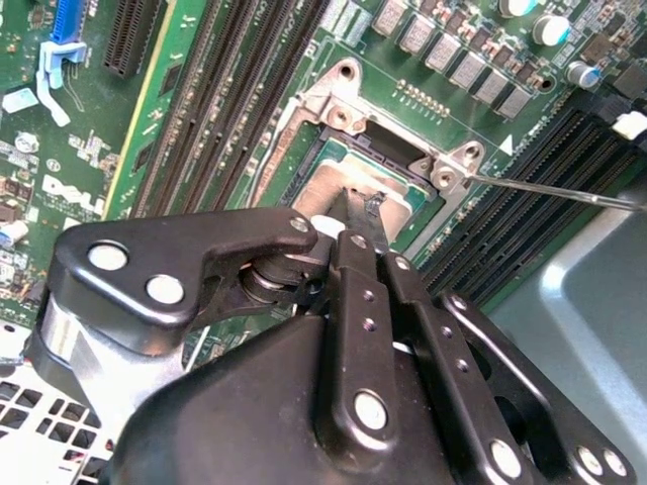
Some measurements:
The scene depth at the point at <416, 437> is 0.070 meters.
The camera sees the point at <223, 330> at a depth of 0.205 meters.
Between the point at <22, 22> and the point at <77, 43>, the more distant from the lens is the point at <77, 43>.
In camera coordinates, the point at <64, 255> has a depth of 0.064 meters.
The scene depth at the point at <400, 76> is 0.137 meters.
The distance from the camera to the point at <611, 366> is 0.139 meters.
